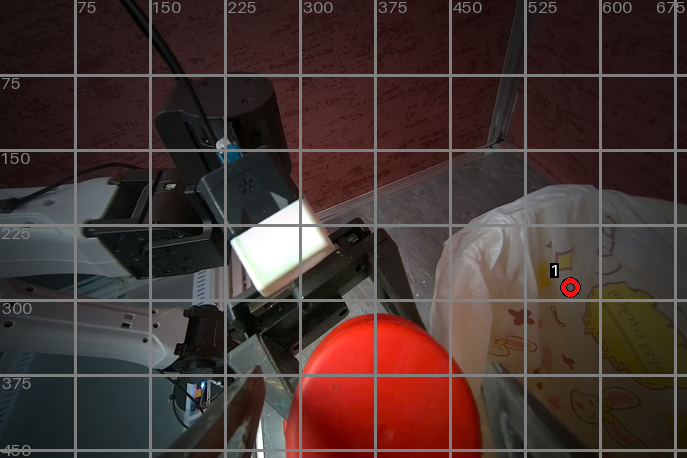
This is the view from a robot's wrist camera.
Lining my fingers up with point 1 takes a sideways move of 7.2 inches right.
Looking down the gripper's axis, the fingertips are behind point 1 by 5.4 inches.
